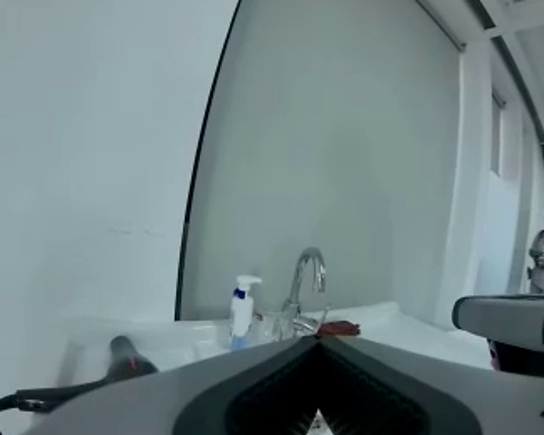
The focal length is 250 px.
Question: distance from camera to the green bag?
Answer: This photo doesn't show any green bag.

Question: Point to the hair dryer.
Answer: x=126, y=365

